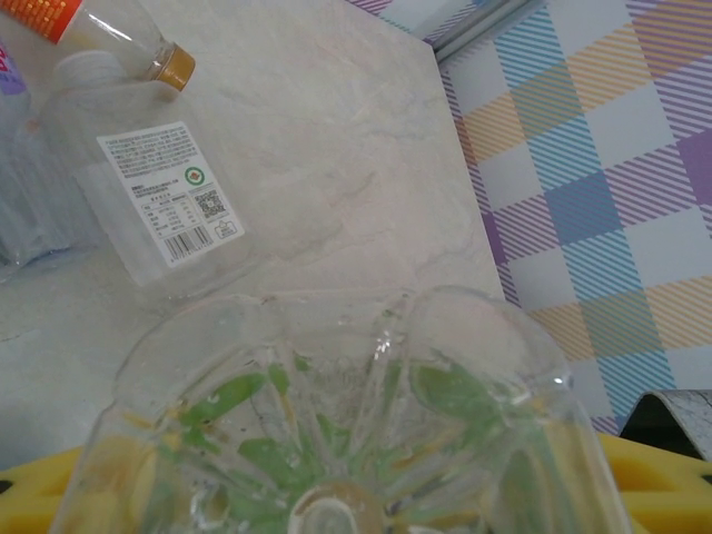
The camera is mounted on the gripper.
How far off is the spot at pixel (577, 384) from whoever took this picture?
[A] 0.334 m [B] 0.668 m [C] 0.167 m
[B] 0.668 m
Give the depth of the spot at pixel (330, 46) relative to the camera.
[A] 0.899 m [B] 0.514 m
[B] 0.514 m
Determine the additional camera distance of the spot at pixel (416, 158) over the spot at pixel (128, 368).
[A] 1.288 m [B] 0.505 m [C] 0.316 m [D] 0.807 m
[C] 0.316 m
Give the depth of the spot at pixel (21, 491) relative to the camera.
[A] 0.061 m [B] 0.006 m [C] 0.028 m [D] 0.013 m
[A] 0.061 m
Can you estimate how far the spot at pixel (416, 158) is from the spot at pixel (21, 491)?
[A] 0.158 m [B] 0.300 m [C] 0.569 m [D] 1.079 m
[C] 0.569 m
